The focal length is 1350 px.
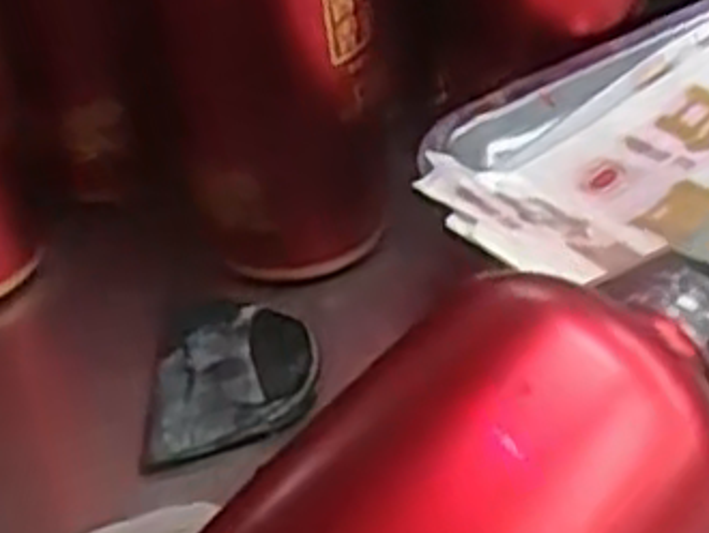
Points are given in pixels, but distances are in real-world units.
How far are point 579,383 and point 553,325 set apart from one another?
13 millimetres

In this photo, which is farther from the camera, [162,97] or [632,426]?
[162,97]

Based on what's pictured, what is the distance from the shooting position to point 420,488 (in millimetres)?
263

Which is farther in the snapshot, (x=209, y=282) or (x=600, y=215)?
(x=209, y=282)

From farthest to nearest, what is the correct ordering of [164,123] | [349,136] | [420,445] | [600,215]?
[164,123]
[349,136]
[600,215]
[420,445]

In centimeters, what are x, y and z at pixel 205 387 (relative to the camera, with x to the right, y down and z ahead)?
(-5.2, 4.2, 47.0)

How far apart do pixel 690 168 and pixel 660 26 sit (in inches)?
3.16

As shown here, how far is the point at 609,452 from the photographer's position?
0.271 m

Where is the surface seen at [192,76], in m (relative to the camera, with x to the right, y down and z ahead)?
(-0.063, -0.074, 0.519)

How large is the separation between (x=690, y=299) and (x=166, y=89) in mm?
279

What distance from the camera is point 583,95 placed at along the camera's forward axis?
49.4 centimetres

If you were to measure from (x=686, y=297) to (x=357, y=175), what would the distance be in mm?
215

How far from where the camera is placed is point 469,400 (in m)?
0.272

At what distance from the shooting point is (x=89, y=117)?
0.542m

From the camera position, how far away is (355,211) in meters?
0.511

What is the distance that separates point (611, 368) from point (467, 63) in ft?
0.914

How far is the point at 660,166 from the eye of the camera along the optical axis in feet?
1.517

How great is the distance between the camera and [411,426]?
271 millimetres

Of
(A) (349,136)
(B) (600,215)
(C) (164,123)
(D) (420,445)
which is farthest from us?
(C) (164,123)

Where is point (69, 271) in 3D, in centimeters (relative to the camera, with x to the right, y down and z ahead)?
(-11.9, 0.2, 55.8)

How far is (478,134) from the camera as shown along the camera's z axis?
0.471 metres

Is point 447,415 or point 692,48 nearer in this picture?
point 447,415

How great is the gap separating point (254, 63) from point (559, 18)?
0.404ft
